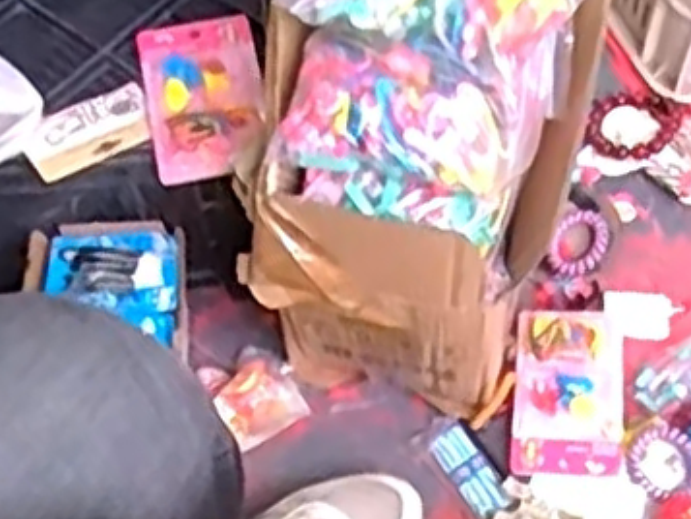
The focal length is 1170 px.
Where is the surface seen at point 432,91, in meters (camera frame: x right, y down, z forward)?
(0.051, -0.098, 0.691)

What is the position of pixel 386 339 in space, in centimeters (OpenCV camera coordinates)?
(2.7, 5.4, 78.0)

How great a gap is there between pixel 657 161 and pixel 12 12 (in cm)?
53.0

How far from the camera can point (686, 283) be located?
950mm

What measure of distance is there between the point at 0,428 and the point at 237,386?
0.52 metres

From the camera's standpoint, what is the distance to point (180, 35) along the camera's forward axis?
85.0 centimetres

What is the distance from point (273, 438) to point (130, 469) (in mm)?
523

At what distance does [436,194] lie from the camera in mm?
702

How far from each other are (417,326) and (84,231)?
260 mm

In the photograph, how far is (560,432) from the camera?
0.85 meters

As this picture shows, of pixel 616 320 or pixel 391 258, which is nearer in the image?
pixel 391 258

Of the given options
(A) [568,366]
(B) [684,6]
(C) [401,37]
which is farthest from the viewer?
(B) [684,6]

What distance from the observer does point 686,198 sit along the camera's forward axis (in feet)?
3.23

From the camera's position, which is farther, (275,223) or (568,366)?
(568,366)

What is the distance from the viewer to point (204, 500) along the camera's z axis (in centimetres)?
42.3

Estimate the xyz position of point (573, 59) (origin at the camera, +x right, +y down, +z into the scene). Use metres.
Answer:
(0.142, -0.125, 0.731)

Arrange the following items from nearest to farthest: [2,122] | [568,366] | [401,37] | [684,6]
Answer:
1. [401,37]
2. [2,122]
3. [568,366]
4. [684,6]

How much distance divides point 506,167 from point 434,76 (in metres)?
0.07

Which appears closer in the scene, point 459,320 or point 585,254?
point 459,320

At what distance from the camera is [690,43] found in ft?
3.26

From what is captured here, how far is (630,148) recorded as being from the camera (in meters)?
1.00

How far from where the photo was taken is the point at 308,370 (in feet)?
2.95

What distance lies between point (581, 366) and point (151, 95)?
0.37 meters
